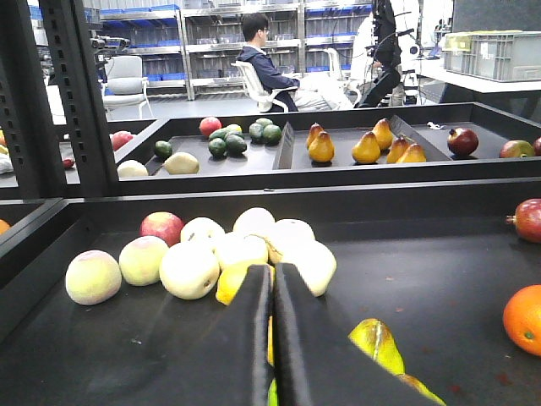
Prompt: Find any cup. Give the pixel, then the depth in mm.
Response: I can't tell, because I don't see any cup.

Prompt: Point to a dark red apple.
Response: x=462, y=140

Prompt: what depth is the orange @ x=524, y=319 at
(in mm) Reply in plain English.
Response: The orange @ x=524, y=319 appears at a camera distance of 462 millimeters.

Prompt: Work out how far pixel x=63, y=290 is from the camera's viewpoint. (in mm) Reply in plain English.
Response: Looking through the camera, pixel x=63, y=290 is about 666 millimeters away.

